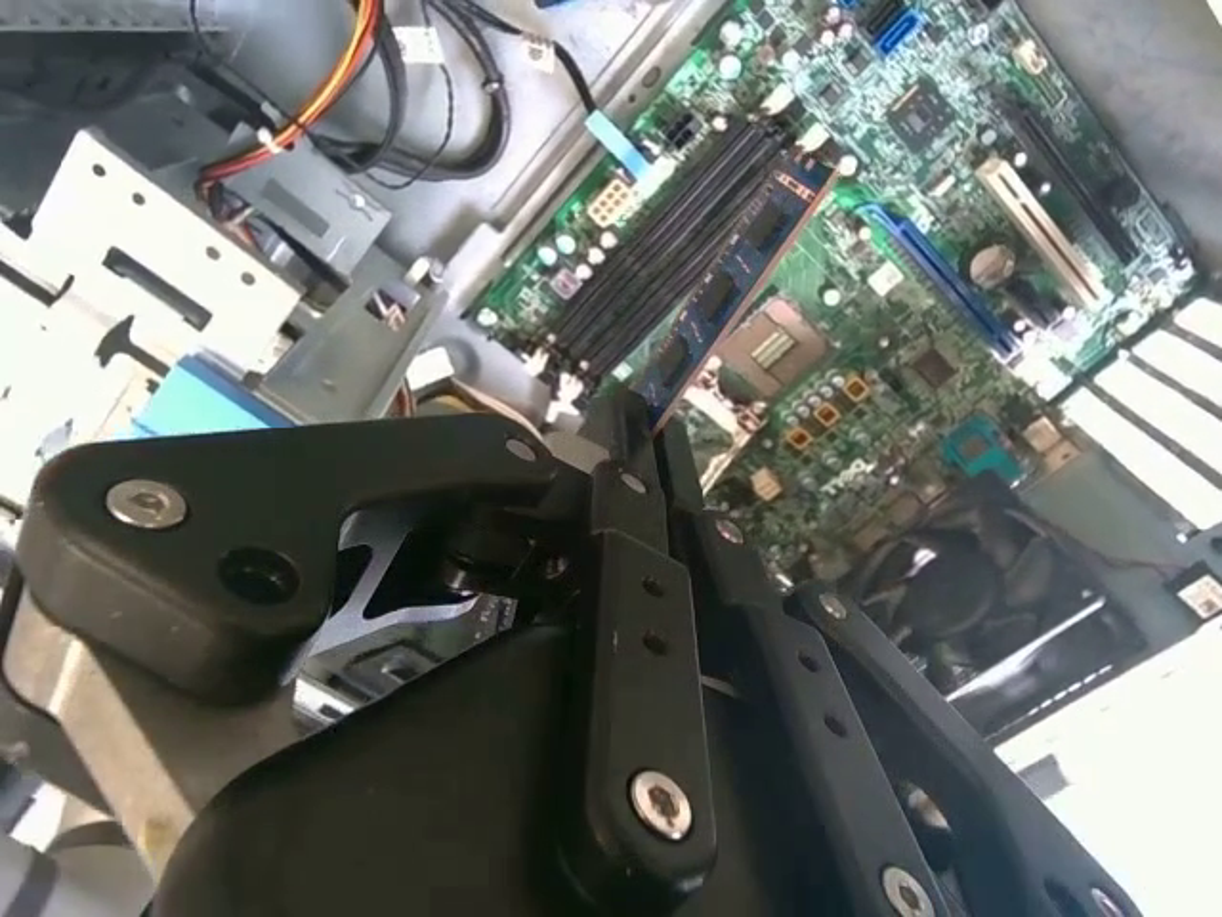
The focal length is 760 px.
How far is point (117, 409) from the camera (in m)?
0.22
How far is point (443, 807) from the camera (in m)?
0.06
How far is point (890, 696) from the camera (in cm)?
9.9
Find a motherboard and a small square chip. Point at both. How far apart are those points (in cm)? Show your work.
Motherboard: at (986, 249), depth ≈ 33.5 cm
Small square chip: at (923, 115), depth ≈ 31.1 cm
Offset in the image plane ≈ 6.2 cm
Depth offset = 33.5 - 31.1 = 2.4 cm
Straight-line distance = √(offset in the image plane² + depth offset²) = √(6.2² + 2.4²) = 6.6 cm
